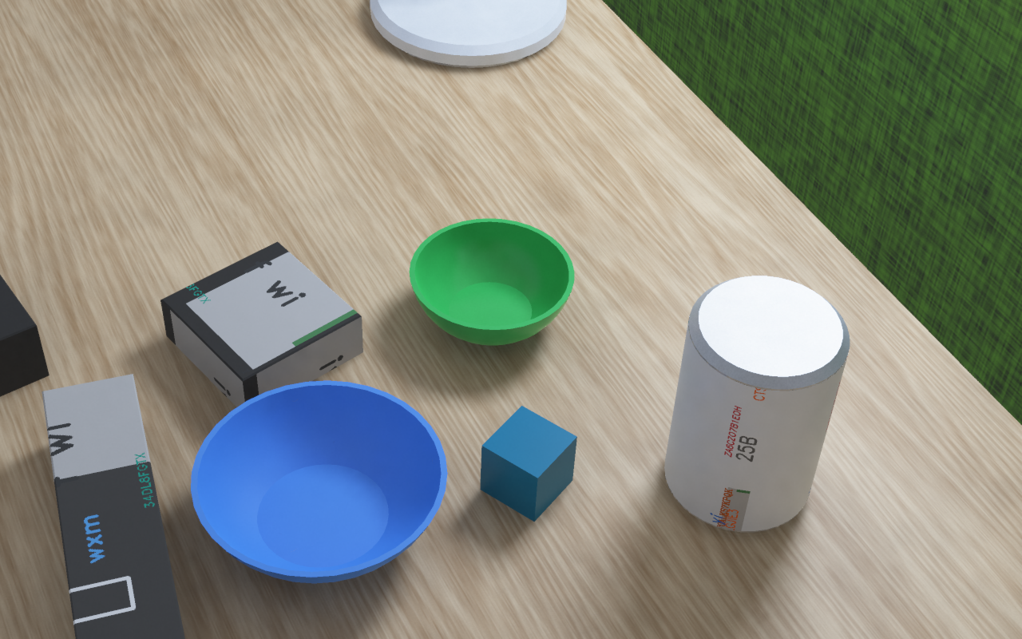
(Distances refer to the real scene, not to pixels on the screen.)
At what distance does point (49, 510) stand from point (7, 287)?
0.129 m

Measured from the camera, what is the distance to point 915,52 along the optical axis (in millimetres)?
1060

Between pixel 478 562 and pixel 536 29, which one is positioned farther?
pixel 536 29

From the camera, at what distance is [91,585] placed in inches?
26.01

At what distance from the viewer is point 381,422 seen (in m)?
0.756

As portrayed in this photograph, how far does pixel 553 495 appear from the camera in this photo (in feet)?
2.460

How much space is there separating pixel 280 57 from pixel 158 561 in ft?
1.476

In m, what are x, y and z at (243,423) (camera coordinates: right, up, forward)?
(-0.132, -0.051, 0.744)

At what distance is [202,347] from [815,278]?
0.353 meters

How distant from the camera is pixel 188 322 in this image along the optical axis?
79.3cm

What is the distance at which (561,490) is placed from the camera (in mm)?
757

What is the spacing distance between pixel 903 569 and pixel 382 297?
31.9 cm

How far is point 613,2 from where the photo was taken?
143.7 centimetres

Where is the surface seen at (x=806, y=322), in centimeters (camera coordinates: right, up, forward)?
(13.5, -0.1, 69.4)

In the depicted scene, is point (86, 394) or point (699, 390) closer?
point (699, 390)

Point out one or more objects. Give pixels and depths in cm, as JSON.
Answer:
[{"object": "bowl", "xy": [318, 481], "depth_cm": 75.2}, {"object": "can", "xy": [754, 402], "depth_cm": 67.5}]

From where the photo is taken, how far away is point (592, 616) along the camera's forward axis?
70.5cm

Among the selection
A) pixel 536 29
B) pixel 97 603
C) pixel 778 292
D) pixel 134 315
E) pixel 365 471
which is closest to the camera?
pixel 97 603
